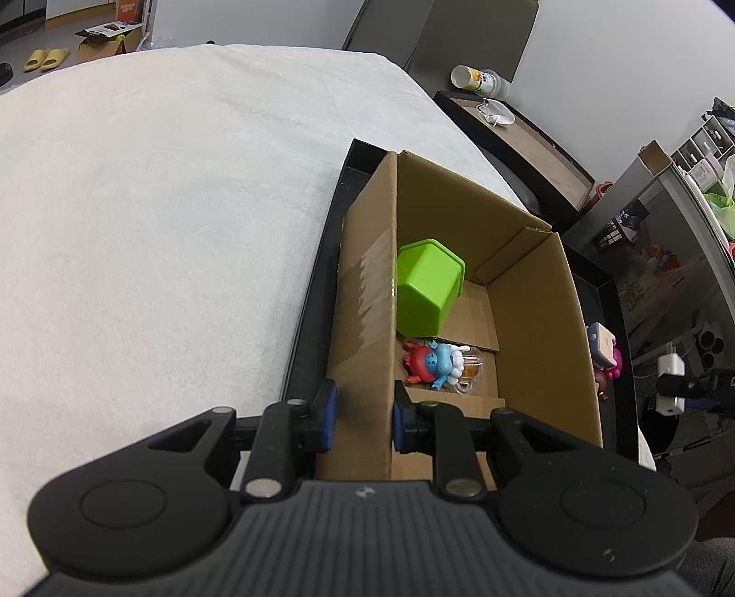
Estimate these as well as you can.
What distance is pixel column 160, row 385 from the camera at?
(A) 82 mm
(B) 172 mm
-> (B) 172 mm
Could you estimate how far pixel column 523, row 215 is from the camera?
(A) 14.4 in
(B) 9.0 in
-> (B) 9.0 in
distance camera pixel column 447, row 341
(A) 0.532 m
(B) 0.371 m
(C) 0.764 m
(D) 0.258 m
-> (D) 0.258 m
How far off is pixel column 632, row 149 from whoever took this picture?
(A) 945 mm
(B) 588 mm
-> (B) 588 mm
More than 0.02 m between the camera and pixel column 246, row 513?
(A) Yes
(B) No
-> (A) Yes
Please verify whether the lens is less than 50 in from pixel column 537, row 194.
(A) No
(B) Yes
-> (B) Yes
